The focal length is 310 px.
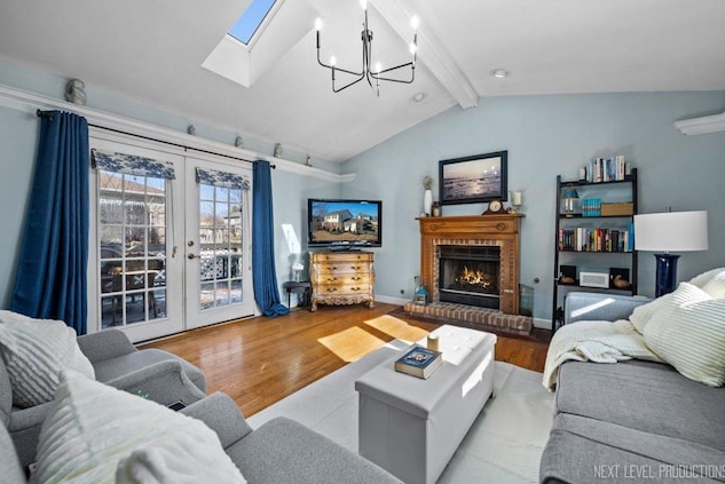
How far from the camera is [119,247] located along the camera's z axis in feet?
9.89

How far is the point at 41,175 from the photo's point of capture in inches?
97.4

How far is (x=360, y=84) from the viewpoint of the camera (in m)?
3.54

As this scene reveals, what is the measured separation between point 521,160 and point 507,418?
315 centimetres

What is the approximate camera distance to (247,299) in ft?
13.5

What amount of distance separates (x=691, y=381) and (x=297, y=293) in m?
4.15

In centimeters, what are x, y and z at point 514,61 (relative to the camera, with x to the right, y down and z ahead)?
(151, -179, 304)

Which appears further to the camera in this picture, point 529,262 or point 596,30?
point 529,262

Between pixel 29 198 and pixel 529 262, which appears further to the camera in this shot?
pixel 529 262

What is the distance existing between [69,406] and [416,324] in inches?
139

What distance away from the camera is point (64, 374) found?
70 centimetres

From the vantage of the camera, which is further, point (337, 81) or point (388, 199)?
point (388, 199)

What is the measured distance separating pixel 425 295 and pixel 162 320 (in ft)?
10.6

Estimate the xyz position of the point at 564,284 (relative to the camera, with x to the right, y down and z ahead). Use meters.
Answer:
(2.26, 0.48, 3.44)

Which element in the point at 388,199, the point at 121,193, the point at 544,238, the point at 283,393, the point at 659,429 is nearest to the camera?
the point at 659,429

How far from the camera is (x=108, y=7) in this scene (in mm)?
2169

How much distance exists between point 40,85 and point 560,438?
413cm

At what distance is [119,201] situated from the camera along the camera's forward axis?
3.01 m

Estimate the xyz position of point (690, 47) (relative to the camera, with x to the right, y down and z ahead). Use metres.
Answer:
(2.51, -1.49, 2.35)

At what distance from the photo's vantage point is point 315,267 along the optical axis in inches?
177

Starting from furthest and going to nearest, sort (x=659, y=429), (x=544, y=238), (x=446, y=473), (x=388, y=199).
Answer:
(x=388, y=199) > (x=544, y=238) > (x=446, y=473) > (x=659, y=429)

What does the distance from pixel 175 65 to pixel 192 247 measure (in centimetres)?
185

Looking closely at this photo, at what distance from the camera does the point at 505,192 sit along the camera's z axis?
4030mm
